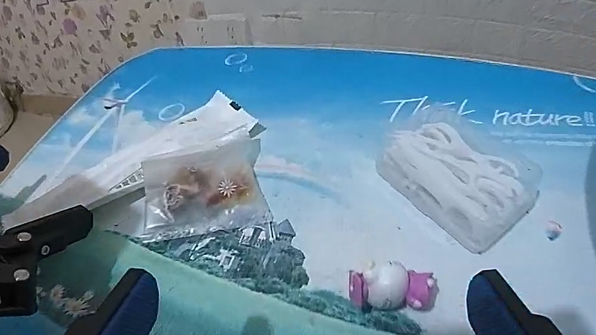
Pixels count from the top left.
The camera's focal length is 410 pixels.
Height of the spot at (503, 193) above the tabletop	18mm
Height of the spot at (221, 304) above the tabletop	0mm
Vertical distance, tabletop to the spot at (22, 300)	51mm
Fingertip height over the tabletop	49mm
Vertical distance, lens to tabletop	162mm
